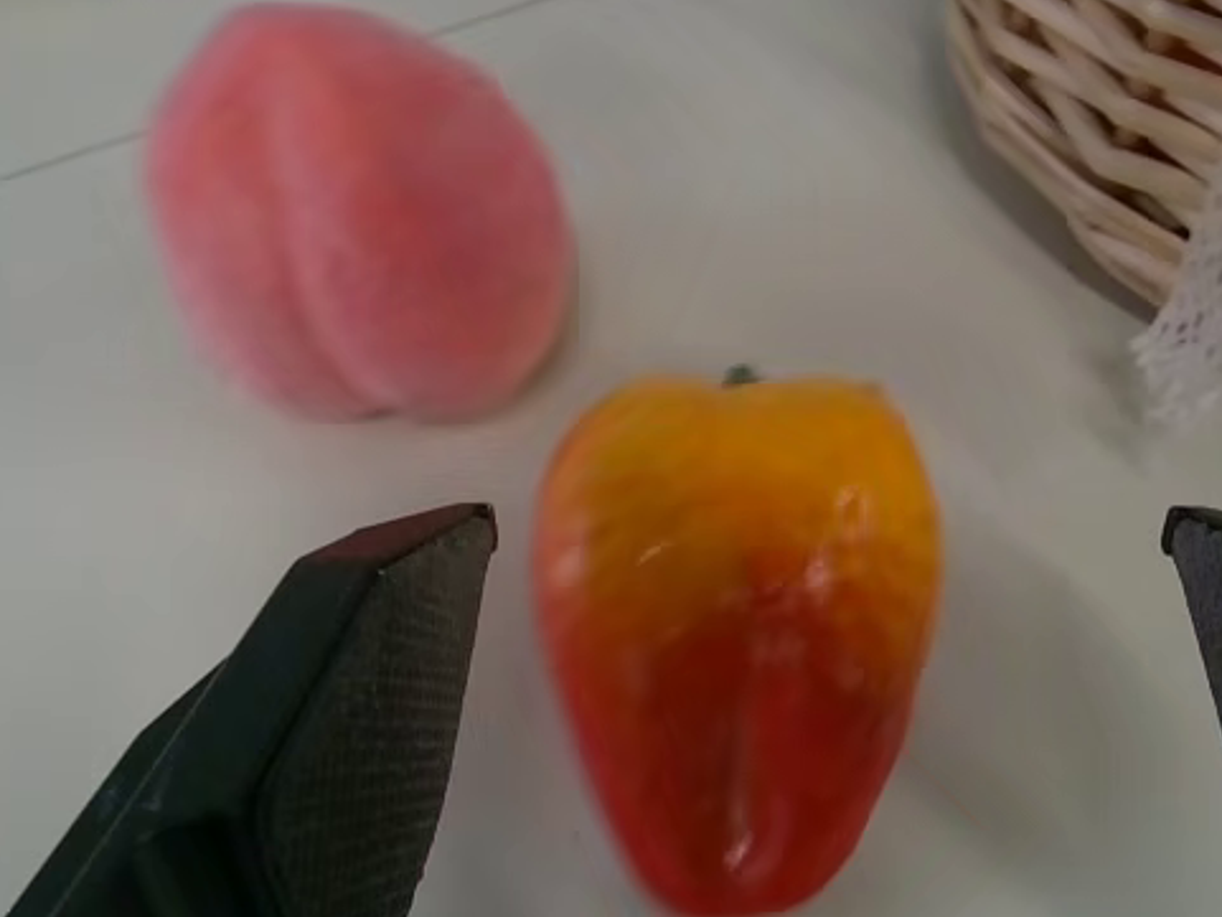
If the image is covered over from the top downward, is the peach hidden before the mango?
yes
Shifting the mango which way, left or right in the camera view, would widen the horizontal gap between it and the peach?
right
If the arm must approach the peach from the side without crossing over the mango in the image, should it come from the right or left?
left
